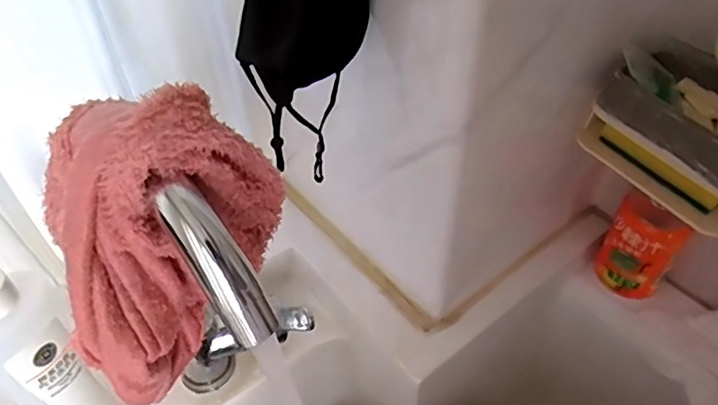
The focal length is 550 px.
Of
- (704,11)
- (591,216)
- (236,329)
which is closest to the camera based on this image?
(236,329)

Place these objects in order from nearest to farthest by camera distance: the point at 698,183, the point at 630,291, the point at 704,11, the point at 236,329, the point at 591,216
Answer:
the point at 236,329, the point at 698,183, the point at 704,11, the point at 630,291, the point at 591,216

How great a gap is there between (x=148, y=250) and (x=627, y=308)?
0.440 m

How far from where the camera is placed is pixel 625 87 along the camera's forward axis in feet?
1.235

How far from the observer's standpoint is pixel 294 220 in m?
0.586

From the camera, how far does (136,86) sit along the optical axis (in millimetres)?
515

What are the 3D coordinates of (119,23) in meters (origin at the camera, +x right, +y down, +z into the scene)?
(-0.208, -0.156, 0.480)

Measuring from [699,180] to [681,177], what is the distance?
18 mm

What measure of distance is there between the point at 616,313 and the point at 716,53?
0.251 m

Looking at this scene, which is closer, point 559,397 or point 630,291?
point 630,291

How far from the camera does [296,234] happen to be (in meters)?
0.571

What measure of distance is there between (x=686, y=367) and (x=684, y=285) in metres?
0.083

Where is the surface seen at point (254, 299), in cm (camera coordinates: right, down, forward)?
(-4.7, 4.4, 24.8)

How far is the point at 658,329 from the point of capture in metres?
0.492

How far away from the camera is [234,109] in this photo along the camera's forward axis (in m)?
0.508

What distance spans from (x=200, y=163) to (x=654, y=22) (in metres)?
0.415

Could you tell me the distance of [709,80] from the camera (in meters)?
0.394

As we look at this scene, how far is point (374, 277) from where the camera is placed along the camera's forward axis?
0.525m

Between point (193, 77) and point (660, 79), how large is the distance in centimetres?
38.5

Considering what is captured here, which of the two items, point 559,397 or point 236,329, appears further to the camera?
point 559,397

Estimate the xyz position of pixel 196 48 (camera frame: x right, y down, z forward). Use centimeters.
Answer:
(-14.0, -13.2, 47.2)

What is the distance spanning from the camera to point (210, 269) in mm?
239

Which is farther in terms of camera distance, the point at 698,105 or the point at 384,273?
the point at 384,273
